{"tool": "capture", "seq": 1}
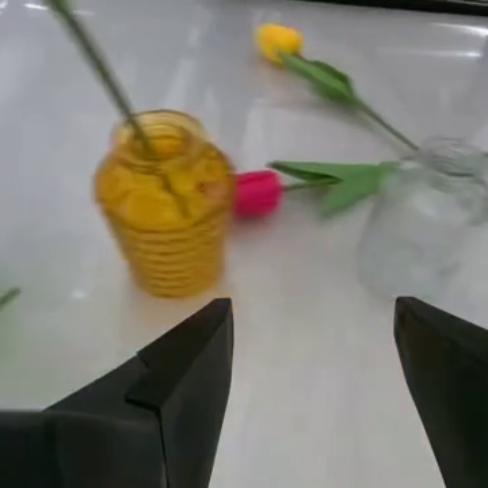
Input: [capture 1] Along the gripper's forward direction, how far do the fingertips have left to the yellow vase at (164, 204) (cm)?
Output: 11.2
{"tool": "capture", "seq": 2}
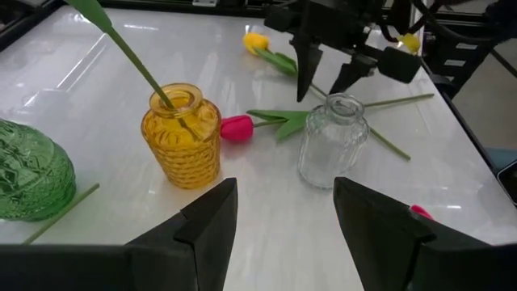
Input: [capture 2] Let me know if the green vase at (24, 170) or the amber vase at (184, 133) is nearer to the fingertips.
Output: amber vase
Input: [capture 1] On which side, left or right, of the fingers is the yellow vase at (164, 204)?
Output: left
